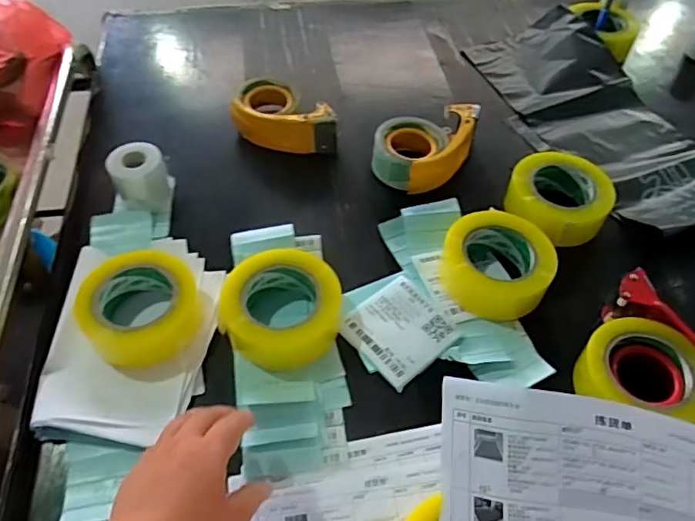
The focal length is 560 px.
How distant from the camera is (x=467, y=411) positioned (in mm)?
377

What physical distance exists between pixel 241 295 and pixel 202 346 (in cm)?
7.2

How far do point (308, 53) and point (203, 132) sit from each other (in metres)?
0.267

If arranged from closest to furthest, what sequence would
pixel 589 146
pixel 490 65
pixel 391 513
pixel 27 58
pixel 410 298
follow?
pixel 391 513 → pixel 410 298 → pixel 27 58 → pixel 589 146 → pixel 490 65

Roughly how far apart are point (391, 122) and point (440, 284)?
0.822 feet

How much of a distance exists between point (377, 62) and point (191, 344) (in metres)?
0.626

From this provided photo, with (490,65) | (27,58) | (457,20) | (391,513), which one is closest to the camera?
(391,513)

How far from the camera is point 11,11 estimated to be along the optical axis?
2.378 feet

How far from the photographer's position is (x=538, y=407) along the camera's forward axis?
353 mm

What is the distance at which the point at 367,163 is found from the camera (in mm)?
831

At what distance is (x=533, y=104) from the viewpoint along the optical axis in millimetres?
918

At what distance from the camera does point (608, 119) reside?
3.038 feet

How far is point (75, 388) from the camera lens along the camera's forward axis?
22.99 inches

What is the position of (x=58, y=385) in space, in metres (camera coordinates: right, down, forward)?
(-0.303, 0.132, 0.585)

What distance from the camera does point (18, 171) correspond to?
69.1cm

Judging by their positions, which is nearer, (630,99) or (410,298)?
(410,298)

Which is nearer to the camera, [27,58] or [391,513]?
[391,513]

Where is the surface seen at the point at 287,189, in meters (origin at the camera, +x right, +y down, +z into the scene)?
(-0.085, -0.102, 0.793)

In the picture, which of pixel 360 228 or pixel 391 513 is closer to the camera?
pixel 391 513

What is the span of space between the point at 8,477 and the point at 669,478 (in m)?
0.564

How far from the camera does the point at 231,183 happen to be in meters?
0.798

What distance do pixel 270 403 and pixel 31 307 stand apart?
12.91 inches

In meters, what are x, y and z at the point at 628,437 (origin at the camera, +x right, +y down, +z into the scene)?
(0.166, 0.105, 0.329)
